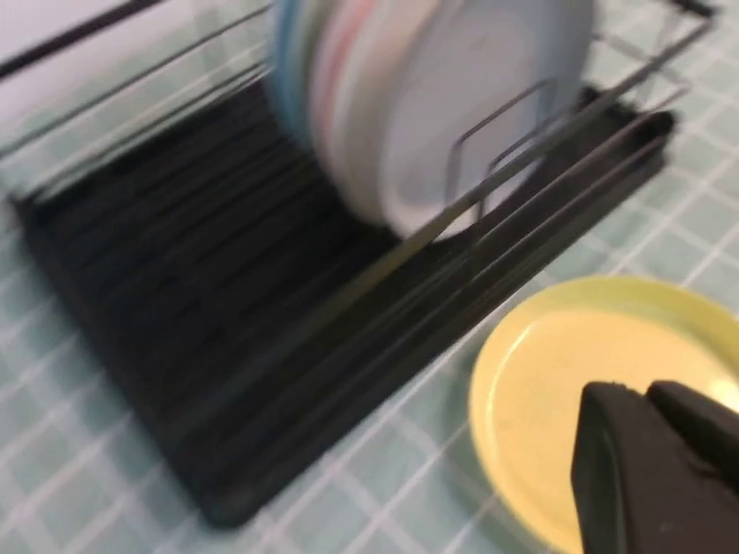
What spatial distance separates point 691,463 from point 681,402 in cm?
2.0

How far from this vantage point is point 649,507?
73mm

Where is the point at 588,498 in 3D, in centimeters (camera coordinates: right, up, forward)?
(3.3, -3.3, 11.0)

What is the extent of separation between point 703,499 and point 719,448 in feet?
0.061

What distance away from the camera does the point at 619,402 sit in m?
0.103

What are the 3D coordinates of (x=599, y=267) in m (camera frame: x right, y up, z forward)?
(0.156, 0.012, 0.485)

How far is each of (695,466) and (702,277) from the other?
422 millimetres

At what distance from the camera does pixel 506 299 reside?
1.574 ft

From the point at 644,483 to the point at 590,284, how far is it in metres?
0.394

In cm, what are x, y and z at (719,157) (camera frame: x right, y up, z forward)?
(25.6, 9.3, 52.1)

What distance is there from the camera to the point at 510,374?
0.439 metres

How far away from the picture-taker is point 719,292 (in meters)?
0.457

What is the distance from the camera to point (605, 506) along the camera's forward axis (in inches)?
3.91

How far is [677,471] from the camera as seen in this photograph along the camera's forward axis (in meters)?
0.082

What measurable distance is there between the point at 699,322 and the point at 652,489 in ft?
1.301

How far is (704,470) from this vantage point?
0.084m

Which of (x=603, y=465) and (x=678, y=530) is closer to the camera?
(x=678, y=530)

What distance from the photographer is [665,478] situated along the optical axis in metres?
0.080
